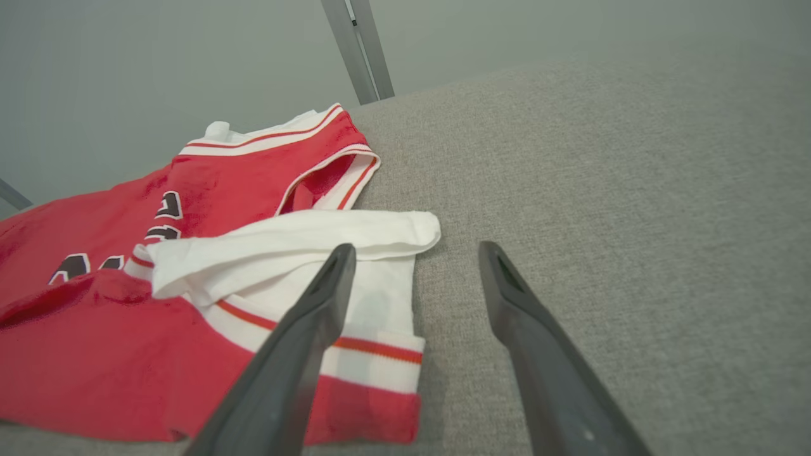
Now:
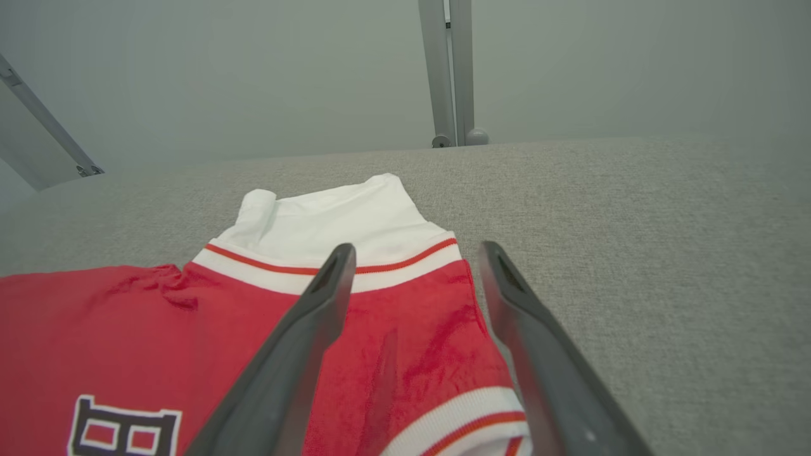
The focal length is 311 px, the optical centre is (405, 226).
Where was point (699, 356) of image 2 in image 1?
[509, 176]
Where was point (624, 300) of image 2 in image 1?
[465, 159]
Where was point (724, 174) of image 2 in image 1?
[554, 74]
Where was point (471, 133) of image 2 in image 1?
hidden
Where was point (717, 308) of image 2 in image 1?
[526, 148]
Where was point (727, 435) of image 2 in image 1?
[519, 210]
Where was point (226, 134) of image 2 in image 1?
[166, 148]
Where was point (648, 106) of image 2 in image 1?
[536, 51]
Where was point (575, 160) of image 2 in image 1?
[451, 90]
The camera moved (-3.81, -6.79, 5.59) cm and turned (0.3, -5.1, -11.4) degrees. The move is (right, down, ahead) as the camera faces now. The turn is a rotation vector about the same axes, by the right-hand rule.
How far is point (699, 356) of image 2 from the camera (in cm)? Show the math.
In image 1: (509, 176)
Lens distortion: too large to triangulate
Estimated depth ~ 12.3 cm
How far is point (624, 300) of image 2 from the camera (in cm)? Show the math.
In image 1: (465, 159)
Lens distortion: small
Without the rotation = (465, 159) rotated by (-0.3, 5.1, 11.4) degrees = (506, 175)
Disparity in y = 175 - 300 = -125 px
Pixels from centre = 175 - 226 = -51 px
Depth = (focal length * move down - pixels from centre * move ahead) / disparity = (311 * (-6.79) - (-51) * 5.59) / (-125) = (-2111.69 - (-285.09)) / (-125) = -1826.6 / (-125) = 14.6 cm
